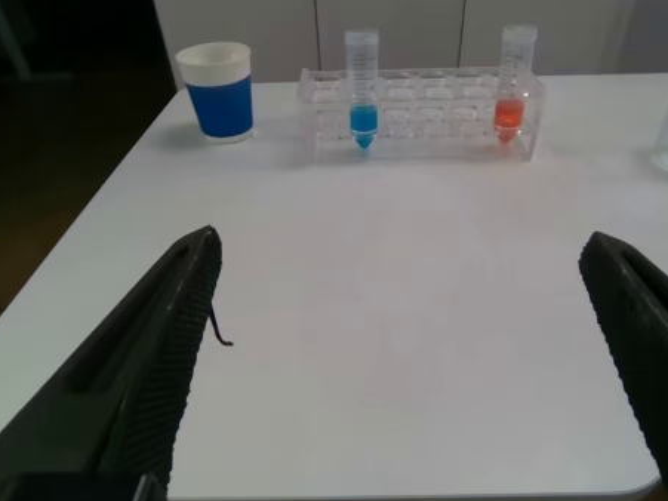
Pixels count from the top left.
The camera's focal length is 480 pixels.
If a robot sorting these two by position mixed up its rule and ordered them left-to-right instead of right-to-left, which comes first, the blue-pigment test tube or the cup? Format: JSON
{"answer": "the cup"}

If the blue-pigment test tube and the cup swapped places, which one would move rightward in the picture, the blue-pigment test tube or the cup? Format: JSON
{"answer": "the cup"}

